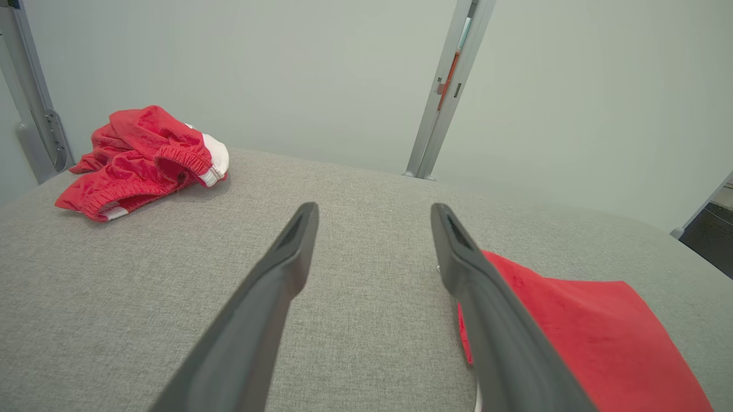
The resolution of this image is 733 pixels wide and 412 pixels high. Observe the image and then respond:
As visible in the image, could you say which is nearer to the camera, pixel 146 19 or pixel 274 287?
pixel 274 287

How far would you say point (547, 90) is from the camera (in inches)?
27.13

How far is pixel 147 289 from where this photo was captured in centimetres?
21.5

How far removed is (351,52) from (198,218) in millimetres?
523

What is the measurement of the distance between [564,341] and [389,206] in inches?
9.00

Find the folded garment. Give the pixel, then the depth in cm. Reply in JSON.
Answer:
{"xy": [578, 327], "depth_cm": 22.5}

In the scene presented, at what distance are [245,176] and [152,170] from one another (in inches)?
4.13

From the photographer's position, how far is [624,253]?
1.339ft

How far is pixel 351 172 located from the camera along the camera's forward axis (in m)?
0.462

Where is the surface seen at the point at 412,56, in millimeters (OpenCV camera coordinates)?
(110, -328, 649)

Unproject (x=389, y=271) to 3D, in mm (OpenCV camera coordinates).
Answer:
(23, 74, 277)

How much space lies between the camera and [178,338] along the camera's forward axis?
0.192 metres

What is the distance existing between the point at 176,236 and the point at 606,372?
38.8cm

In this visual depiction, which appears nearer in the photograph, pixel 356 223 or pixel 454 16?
pixel 356 223

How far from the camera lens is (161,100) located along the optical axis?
0.693 m

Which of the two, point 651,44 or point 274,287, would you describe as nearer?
point 274,287

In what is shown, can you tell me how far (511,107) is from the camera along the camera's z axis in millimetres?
713

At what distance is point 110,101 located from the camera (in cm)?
69.1
